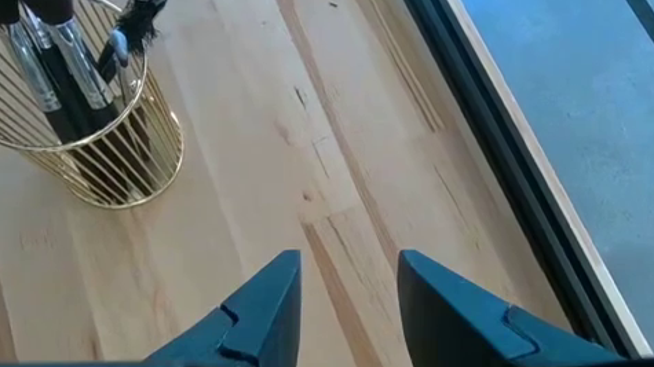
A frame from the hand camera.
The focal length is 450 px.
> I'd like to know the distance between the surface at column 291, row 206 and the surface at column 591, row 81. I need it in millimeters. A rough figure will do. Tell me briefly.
Roughly 1440 mm in a straight line.
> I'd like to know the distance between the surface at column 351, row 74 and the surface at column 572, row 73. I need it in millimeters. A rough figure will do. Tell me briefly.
Roughly 1340 mm in a straight line.
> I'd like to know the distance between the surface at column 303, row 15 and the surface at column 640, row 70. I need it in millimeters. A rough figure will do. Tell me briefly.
Roughly 1526 mm in a straight line.
